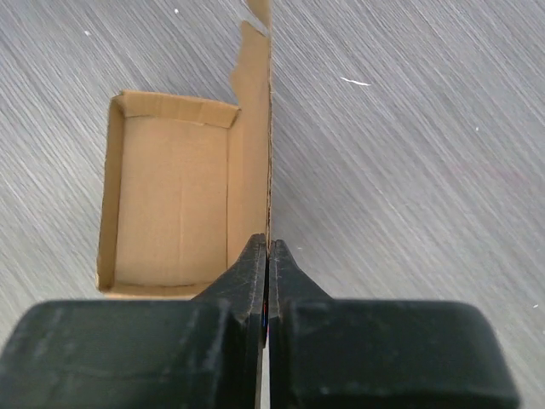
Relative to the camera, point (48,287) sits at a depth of 23.7 centimetres.
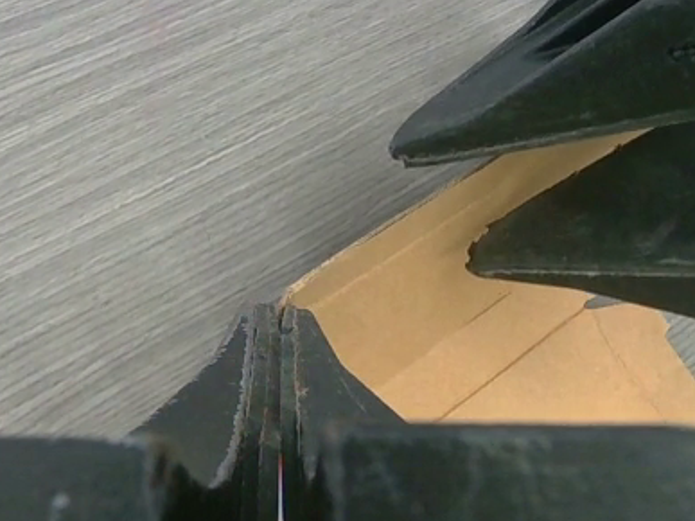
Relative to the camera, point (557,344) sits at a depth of 27.1 centimetres.
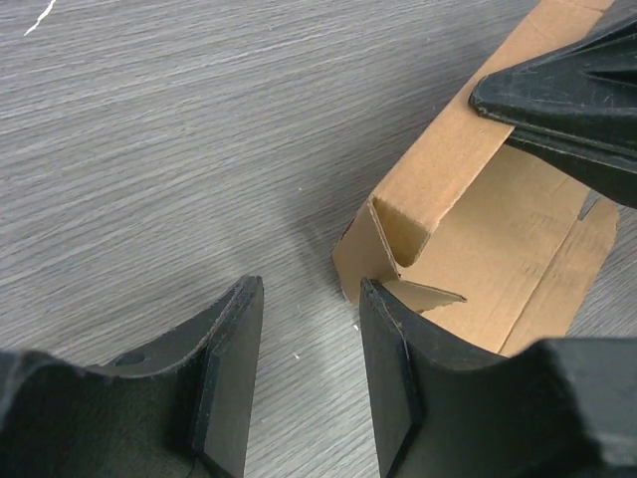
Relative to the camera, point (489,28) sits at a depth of 27.4 centimetres.
